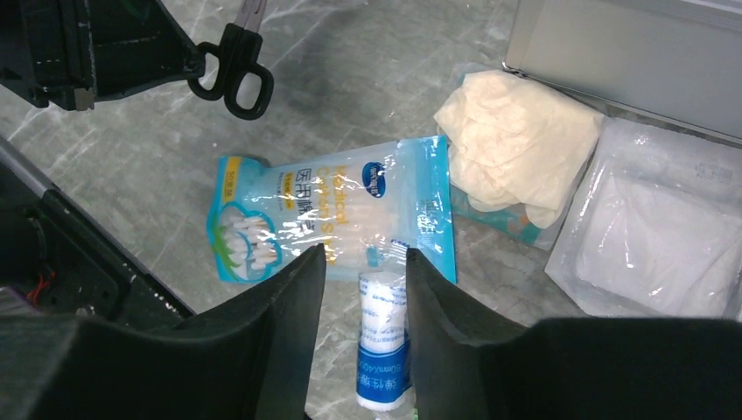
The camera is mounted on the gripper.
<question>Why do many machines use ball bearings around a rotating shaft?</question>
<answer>Ball bearings reduce friction by letting the shaft roll on balls instead of sliding against its support.</answer>
<question>whats the distance gripper tips -> the point at pixel (x=383, y=341)</question>
<answer>About 9.6 cm.</answer>
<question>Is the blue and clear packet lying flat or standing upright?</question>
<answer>Lying flat</answer>
<question>Along the approach axis, how far is the swab packet at pixel (x=337, y=206) ahead of the jaws?</question>
<answer>7.7 cm from the fingertips.</answer>
<question>Please estimate how far the gloves at pixel (x=516, y=131) lies ahead of the gripper tips along its pointing axis.</question>
<answer>9.1 cm along the approach axis.</answer>
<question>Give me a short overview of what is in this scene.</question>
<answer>Several medical-looking supplies are spread over a grey, marble-patterned surface, including a blue packet, a white cylinder with a blue label, a cream bundle and a clear packet with white contents. A black-handled tool is at the top left, and a grey container is at the top right. Dark gripper fingers reach in from the bottom edge.</answer>
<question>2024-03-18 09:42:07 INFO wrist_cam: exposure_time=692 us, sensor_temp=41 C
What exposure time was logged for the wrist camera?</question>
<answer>692 us</answer>
<question>What's the sideways correction so the jaws line up with the swab packet at pixel (x=337, y=206)?</question>
<answer>About 2.1 cm to the left.</answer>
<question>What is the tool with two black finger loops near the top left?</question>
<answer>It is a pair of scissors.</answer>
